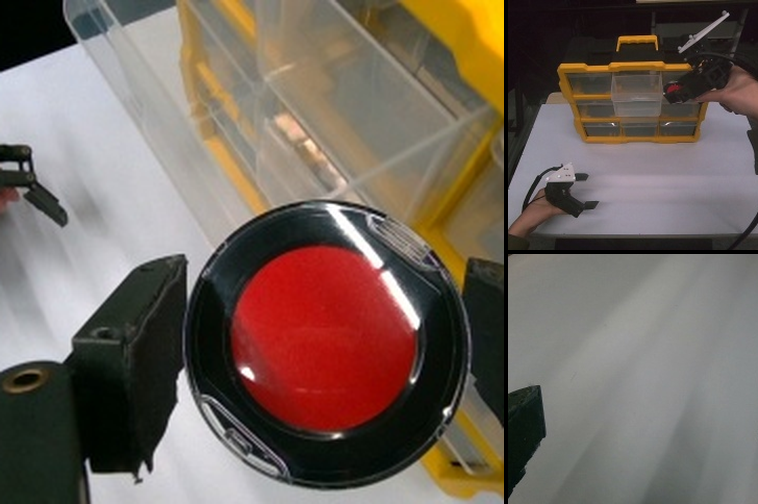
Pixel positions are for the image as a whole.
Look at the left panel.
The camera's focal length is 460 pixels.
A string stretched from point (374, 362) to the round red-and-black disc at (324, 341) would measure 0.010 meters.
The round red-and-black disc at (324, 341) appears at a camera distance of 0.081 meters.
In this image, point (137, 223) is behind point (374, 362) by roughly 0.373 meters.
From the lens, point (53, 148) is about 0.491 meters away.
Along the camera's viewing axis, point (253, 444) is 0.076 meters out.
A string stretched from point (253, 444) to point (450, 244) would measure 0.157 meters.
